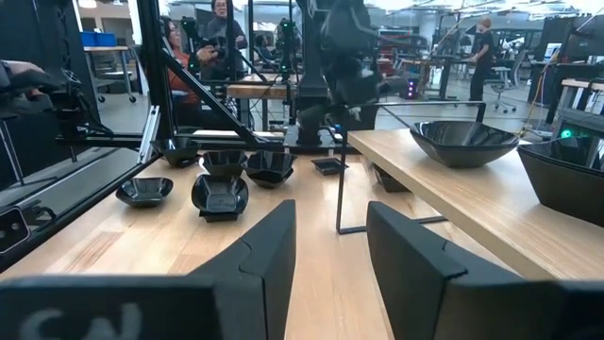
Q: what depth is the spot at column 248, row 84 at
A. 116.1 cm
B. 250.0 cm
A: B.
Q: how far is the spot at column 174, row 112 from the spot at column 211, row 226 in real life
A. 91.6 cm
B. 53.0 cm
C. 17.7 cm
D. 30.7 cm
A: B.
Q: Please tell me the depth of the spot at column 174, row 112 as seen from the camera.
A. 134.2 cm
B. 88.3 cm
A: B.
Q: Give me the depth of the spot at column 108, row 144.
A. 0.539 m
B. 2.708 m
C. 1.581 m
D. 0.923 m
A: D.
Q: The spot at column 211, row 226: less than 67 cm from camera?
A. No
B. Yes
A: B.
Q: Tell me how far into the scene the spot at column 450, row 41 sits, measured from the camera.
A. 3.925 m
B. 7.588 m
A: A.
